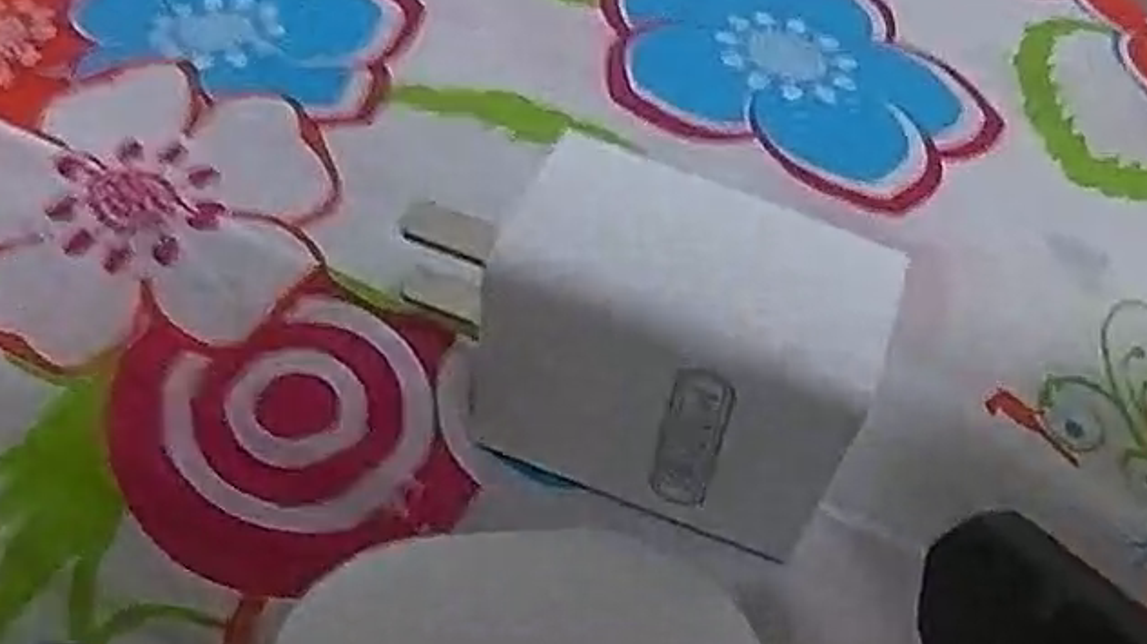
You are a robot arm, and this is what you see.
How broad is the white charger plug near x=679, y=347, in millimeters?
roughly 42 mm
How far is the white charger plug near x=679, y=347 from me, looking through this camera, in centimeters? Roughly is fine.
roughly 12 cm
